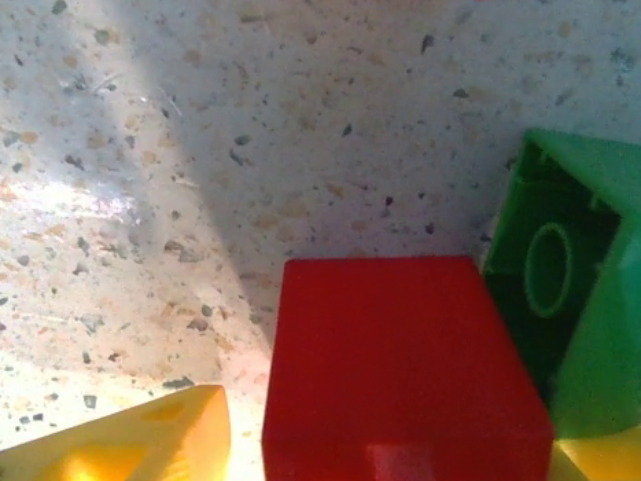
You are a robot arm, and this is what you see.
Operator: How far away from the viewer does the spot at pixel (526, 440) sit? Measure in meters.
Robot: The camera is 0.060 m from the spot at pixel (526, 440).
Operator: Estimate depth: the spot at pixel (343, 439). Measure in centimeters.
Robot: That's 6.1 cm.
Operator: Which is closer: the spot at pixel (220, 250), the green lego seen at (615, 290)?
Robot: That's the green lego seen at (615, 290).
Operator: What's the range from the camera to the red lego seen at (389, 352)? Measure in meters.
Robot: Somewhere near 0.071 m.
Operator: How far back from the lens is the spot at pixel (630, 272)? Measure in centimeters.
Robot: It's 6.0 cm away.
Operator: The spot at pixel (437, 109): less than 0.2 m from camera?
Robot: Yes.
